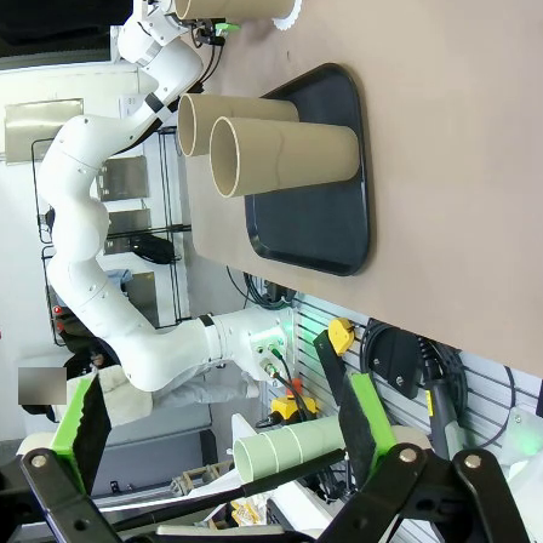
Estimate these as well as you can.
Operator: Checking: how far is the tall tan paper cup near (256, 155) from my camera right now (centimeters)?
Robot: 42.4 centimeters
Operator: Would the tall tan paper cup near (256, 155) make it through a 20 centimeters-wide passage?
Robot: yes
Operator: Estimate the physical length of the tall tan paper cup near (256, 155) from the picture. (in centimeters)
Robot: 16.9 centimeters
